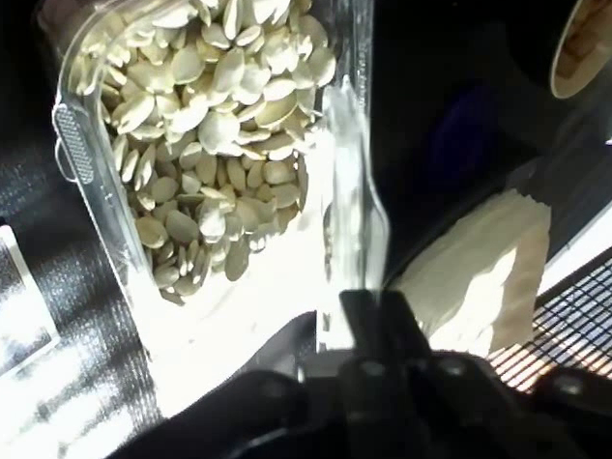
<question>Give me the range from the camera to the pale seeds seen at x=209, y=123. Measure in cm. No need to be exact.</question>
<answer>The pale seeds seen at x=209, y=123 sits about 31cm away.</answer>
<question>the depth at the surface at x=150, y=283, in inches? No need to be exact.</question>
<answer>Looks like 12in.</answer>
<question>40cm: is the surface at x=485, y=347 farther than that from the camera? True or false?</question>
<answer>true</answer>
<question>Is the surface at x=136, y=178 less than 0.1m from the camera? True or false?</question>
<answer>false</answer>
